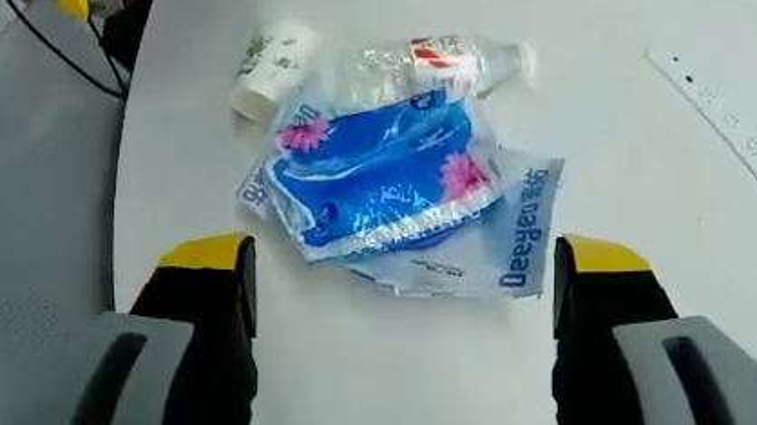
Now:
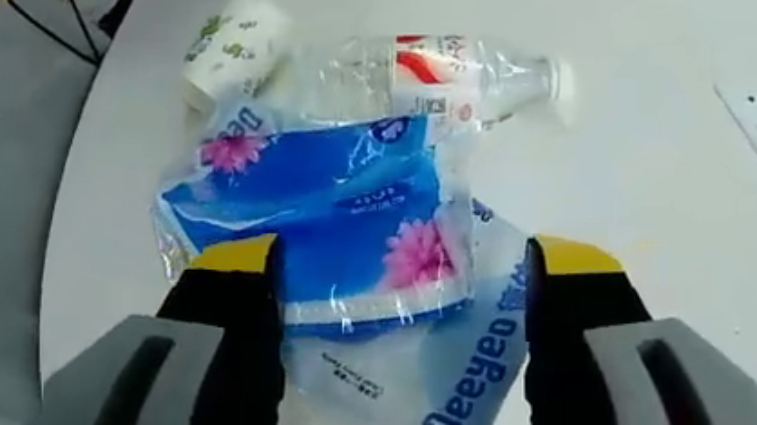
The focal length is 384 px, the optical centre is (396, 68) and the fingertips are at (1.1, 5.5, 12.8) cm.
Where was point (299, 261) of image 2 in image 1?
[383, 194]
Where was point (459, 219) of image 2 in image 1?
[483, 150]
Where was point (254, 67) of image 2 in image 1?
[299, 75]
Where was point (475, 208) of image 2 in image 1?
[495, 140]
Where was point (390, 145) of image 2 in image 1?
[425, 110]
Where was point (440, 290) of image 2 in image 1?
[483, 195]
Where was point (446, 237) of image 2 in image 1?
[477, 162]
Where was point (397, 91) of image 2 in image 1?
[419, 76]
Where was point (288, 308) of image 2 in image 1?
[382, 230]
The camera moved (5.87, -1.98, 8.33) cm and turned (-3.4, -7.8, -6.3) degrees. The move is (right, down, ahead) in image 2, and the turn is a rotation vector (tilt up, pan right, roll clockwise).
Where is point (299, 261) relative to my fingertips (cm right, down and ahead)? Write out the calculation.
In image 1: (383, 194)
Lens distortion: too large to triangulate
Depth ≈ 14.9 cm
Right of the camera ≈ -4.2 cm
Down from the camera ≈ 8.5 cm
From the fingertips = (right, down, depth) - fingertips = (-4.2, 8.5, 14.9) - (1.1, 5.5, 12.8) = (-5.3, 3.0, 2.1) cm
Would the fingertips close on that exact spot? no
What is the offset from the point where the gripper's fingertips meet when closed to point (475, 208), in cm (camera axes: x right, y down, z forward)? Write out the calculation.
In image 1: (495, 140)
Lens distortion: small
Corrected for the turn = (495, 140) rotated by (3.4, 7.8, 6.3) degrees = (544, 133)
Parallax in y = 133 - 208 = -75 px
Pixels from centre = 133 - 68 = 65 px
Depth = (focal length * move down - pixels from centre * move ahead) / parallax = (384 * (-1.98) - 65 * 8.33) / (-75) = (-760.32 - 541.45) / (-75) = -1301.77 / (-75) = 17.4 cm
Right of the camera ≈ 3.8 cm
Down from the camera ≈ 6.8 cm
From the fingertips = (right, down, depth) - fingertips = (3.8, 6.8, 17.4) - (1.1, 5.5, 12.8) = (2.7, 1.3, 4.6) cm
Would the fingertips close on that exact spot? no
